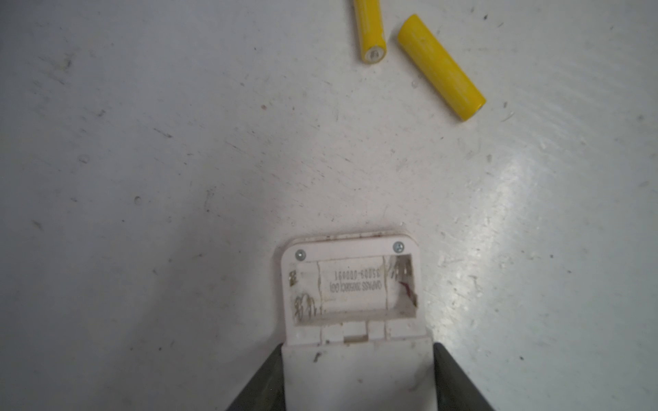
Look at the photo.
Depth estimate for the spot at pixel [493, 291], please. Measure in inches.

3.8 in or so.

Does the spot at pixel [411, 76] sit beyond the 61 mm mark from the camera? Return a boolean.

true

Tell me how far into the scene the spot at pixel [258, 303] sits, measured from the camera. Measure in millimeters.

I'd estimate 99 mm.

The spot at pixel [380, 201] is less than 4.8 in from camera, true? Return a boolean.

true

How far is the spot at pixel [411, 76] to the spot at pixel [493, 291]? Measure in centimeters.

Just about 9.0 cm.

